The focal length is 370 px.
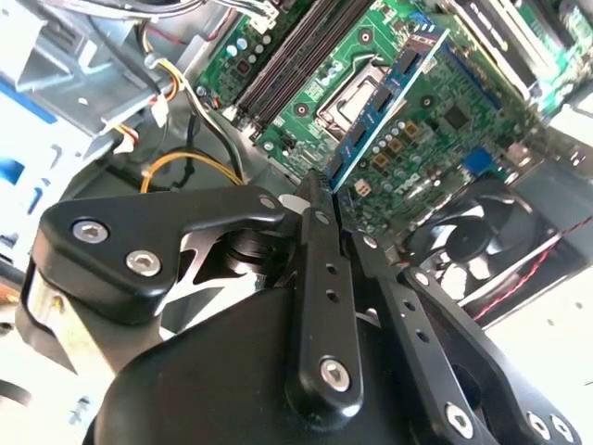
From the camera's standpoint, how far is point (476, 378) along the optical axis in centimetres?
9.5

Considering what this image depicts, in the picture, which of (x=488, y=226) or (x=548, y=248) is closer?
(x=548, y=248)

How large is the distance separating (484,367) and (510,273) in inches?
5.90

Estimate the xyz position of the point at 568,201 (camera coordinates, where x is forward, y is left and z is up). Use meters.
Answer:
(0.250, -0.188, 0.012)

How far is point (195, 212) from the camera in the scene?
0.096 m

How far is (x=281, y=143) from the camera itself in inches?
12.91

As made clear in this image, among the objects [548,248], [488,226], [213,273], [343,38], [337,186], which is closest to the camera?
[213,273]

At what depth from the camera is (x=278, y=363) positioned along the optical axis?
7.1cm

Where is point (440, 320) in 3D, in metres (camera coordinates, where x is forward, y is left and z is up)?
(0.108, -0.043, -0.030)

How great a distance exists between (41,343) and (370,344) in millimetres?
76

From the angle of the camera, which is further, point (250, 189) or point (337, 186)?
point (337, 186)

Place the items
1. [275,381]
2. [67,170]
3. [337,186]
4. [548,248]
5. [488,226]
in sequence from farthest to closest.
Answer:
[488,226] → [548,248] → [67,170] → [337,186] → [275,381]

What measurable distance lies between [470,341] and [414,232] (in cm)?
22.0

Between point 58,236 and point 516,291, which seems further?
point 516,291

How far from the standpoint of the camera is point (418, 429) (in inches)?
2.64

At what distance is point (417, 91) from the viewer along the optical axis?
0.996ft

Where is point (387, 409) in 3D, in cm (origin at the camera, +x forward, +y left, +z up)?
(7.2, -1.8, -3.7)

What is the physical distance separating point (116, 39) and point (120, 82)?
3.4 cm

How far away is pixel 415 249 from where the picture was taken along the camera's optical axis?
0.998 feet

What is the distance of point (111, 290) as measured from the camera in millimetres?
69

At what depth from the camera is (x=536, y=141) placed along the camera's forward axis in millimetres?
289

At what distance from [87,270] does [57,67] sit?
185mm
